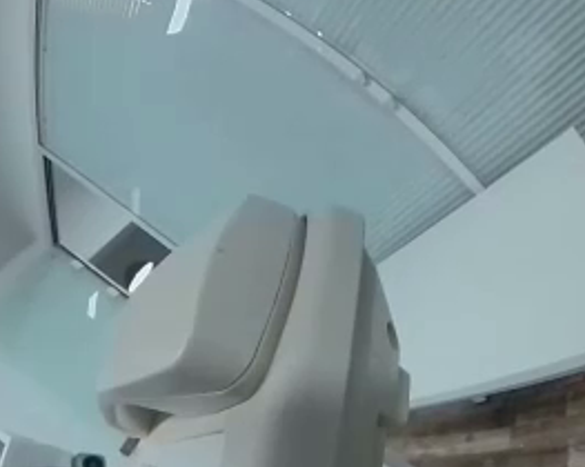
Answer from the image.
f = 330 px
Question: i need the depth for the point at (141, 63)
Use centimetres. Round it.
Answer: 102 centimetres

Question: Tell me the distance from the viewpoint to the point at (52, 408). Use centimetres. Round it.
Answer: 145 centimetres

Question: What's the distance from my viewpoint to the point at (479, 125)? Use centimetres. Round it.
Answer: 79 centimetres

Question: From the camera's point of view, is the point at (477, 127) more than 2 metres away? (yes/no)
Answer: no

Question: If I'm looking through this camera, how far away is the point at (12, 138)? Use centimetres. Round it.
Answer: 144 centimetres

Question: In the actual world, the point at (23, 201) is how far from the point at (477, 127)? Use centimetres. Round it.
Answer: 233 centimetres

